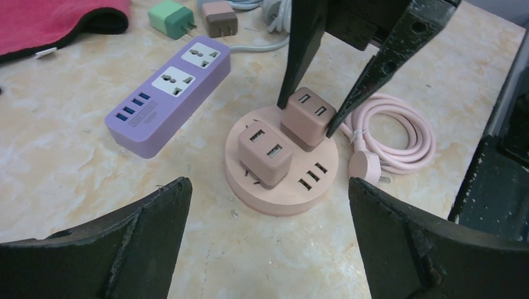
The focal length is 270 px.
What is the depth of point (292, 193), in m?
0.233
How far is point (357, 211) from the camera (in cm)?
13.4
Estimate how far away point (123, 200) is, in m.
0.242
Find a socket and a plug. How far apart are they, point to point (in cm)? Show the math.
Socket: at (162, 103), depth: about 26.6 cm
Plug: at (265, 151), depth: about 19.7 cm
Offset in the image plane: about 11.3 cm
Depth offset = 26.6 - 19.7 = 6.9 cm
Straight-line distance = sqrt(offset in the image plane^2 + depth offset^2) = sqrt(11.3^2 + 6.9^2) = 13.2 cm
